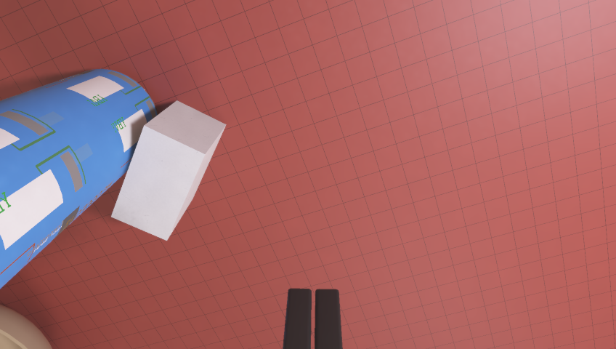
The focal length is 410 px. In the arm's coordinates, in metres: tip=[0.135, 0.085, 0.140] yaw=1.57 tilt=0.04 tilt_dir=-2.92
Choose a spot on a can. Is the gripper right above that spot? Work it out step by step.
Can: at (62, 155)
Where the gripper would land: (317, 139)
Error right in the picture ≈ -0.091 m
Error up in the picture ≈ 0.023 m (measured parallel to the ground, though from here the point appears below the landing spot)
Picture right, in the arm's axes = (cos(yaw), sin(yaw)) = (cos(1.57), sin(1.57)) = (0.001, 1.000)
Picture up, in the arm's axes = (-sin(yaw), cos(yaw)) = (-1.000, 0.001)
Move = error right × picture right + error up × picture up = -0.091 × (0.001, 1.000) + 0.023 × (-1.000, 0.001) = (-0.023, -0.091) m
Target = tip + move = (0.135, 0.085) + (-0.023, -0.091) = (0.112, -0.006) m
Length of the move = √((-0.023)² + (-0.091)²) = 0.094 m
Lined up (within 0.02 m)? 0.094 ≥ 0.02, so no
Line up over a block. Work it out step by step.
Block: at (167, 169)
Where the gripper would land: (317, 139)
Error right in the picture ≈ -0.071 m
Error up in the picture ≈ 0.000 m
Picture right, in the arm's axes = (cos(yaw), sin(yaw)) = (cos(1.57), sin(1.57)) = (0.001, 1.000)
Picture up, in the arm's axes = (-sin(yaw), cos(yaw)) = (-1.000, 0.001)
Move = error right × picture right + error up × picture up = -0.071 × (0.001, 1.000) + 0.000 × (-1.000, 0.001) = (0.000, -0.071) m
Target = tip + move = (0.135, 0.085) + (0.000, -0.071) = (0.135, 0.014) m
Length of the move = √(0.000² + (-0.071)²) = 0.071 m
Lined up already (within 0.02 m)? 0.071 ≥ 0.02, so no
